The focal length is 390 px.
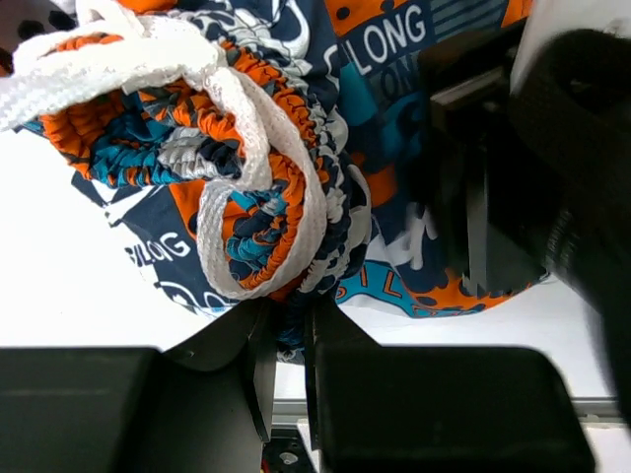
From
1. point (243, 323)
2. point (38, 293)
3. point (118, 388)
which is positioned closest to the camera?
point (118, 388)

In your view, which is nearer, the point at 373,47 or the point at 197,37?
the point at 197,37

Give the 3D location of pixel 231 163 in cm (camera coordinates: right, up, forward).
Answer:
(-2.1, 2.1, 10.2)

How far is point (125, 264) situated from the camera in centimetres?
31.9

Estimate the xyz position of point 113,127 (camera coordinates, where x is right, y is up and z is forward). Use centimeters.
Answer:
(-6.0, 3.5, 11.8)

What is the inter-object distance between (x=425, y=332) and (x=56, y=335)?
364 millimetres

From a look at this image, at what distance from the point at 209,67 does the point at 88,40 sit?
32 mm

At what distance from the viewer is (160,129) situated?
4.62 inches

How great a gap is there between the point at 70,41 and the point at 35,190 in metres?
0.25

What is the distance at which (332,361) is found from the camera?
37 millimetres

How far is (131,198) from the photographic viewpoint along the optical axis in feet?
0.45

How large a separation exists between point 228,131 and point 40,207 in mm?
279

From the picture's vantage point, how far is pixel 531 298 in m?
0.27

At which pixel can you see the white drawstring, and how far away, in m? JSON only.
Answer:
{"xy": [237, 108], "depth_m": 0.097}

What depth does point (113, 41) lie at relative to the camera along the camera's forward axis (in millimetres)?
97

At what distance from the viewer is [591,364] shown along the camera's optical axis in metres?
0.30

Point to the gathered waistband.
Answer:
(266, 197)

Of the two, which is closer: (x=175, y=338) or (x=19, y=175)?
(x=19, y=175)

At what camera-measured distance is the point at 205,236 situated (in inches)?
4.81
